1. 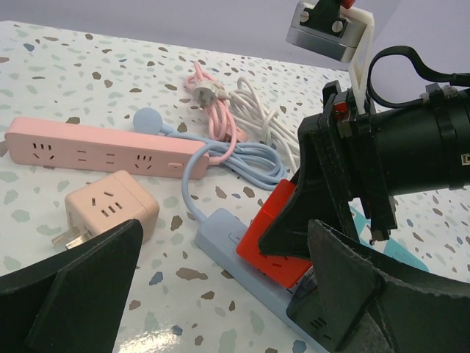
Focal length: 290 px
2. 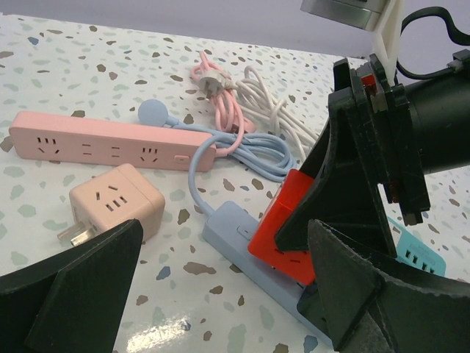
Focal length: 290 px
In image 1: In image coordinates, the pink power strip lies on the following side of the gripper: left.
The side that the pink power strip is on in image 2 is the left.
